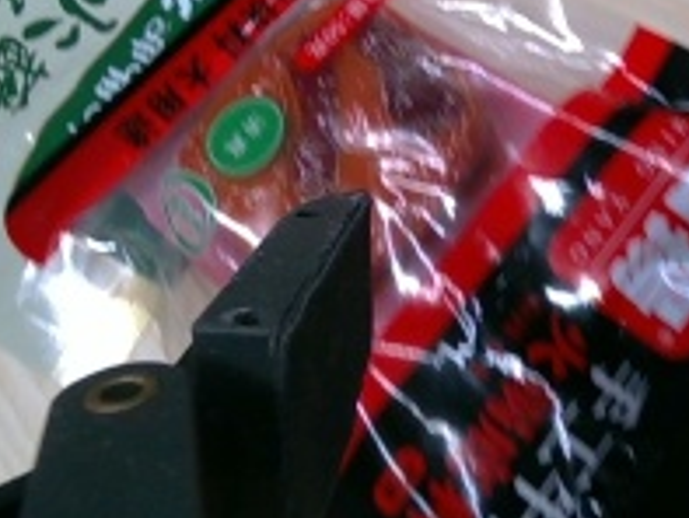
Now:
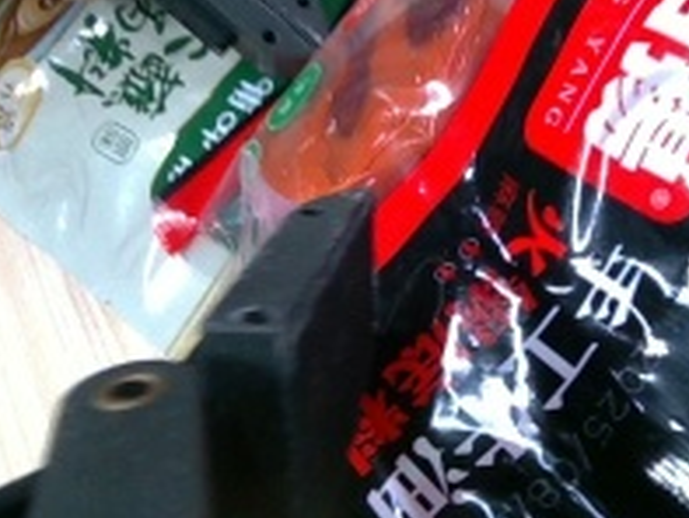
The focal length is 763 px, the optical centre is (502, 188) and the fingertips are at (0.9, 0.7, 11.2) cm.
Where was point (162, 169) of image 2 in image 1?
[23, 169]
